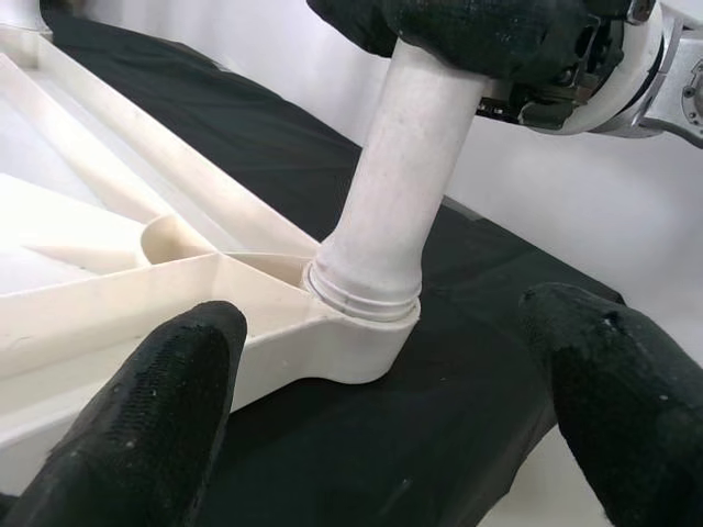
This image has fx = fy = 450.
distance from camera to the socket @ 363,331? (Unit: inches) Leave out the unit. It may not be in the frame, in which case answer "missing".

7.9

